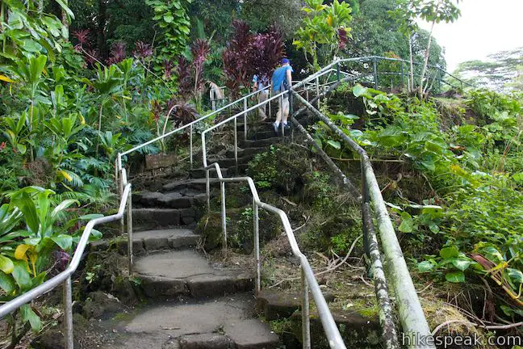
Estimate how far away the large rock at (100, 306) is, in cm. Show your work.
Edge pixels: (82, 305), (122, 305)
Physical size ≈ 30.2 cm
Apparent size = 122 - 82 = 40 px
Focal length ≈ 410 px
Depth = focal length * physical size / apparent size = 410 * 30.2 / 40 = 309.6 cm
